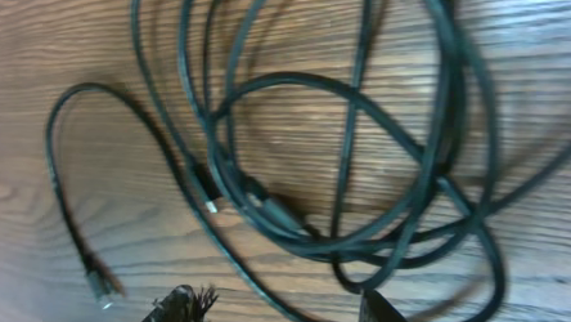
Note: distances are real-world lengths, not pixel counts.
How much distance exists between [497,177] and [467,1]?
0.07 meters

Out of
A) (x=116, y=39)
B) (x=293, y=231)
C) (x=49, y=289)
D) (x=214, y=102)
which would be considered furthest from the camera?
(x=49, y=289)

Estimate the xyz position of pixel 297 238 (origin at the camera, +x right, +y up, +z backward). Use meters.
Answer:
(0.006, -0.038, -0.204)

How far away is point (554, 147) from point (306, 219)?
0.11 meters

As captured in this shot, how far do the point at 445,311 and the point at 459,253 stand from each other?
0.03 metres

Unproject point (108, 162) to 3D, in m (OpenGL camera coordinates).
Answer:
(-0.120, -0.001, -0.283)

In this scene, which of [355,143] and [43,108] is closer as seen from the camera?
[355,143]

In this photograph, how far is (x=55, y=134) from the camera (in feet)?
1.02

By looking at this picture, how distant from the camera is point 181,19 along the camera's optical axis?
0.22m

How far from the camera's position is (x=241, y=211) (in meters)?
0.21

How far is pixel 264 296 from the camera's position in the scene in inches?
9.04

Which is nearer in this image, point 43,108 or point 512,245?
point 512,245

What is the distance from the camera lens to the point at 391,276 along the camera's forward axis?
0.616 ft

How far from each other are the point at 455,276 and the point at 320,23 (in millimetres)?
125

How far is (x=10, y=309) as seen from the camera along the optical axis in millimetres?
402

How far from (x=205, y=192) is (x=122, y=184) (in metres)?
0.08

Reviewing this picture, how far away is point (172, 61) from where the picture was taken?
0.24m

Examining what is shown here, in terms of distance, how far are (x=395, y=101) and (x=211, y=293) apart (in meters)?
0.16

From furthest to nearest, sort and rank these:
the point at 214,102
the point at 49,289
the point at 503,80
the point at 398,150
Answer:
the point at 49,289 → the point at 214,102 → the point at 398,150 → the point at 503,80

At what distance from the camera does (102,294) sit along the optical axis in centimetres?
30.1

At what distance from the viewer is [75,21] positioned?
0.911 feet

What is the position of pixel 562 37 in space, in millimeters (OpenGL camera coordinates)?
(96, 43, -143)
